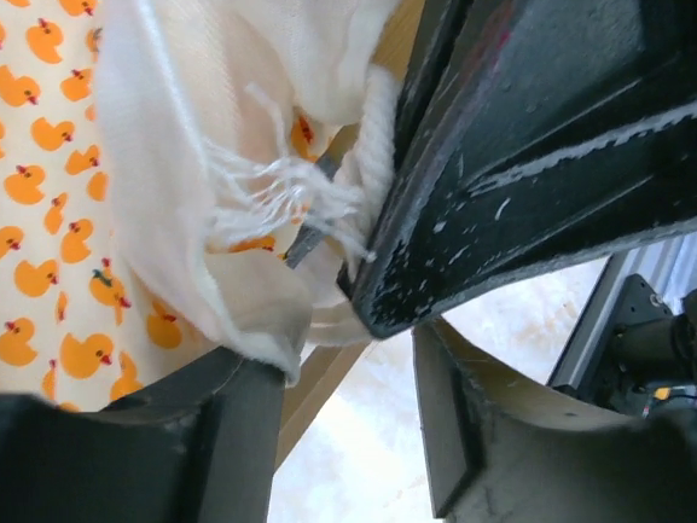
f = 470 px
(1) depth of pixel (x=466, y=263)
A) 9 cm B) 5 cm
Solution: A)
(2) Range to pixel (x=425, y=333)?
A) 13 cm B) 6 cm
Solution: A)
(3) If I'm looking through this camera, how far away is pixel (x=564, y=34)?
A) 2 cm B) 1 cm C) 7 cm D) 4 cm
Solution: C)
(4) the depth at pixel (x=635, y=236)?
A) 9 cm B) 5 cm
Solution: A)
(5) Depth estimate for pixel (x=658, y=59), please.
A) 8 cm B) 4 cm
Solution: A)
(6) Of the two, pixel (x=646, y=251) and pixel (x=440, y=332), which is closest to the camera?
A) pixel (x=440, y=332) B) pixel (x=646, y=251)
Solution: A)
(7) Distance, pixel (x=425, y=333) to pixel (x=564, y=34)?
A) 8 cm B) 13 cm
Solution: A)
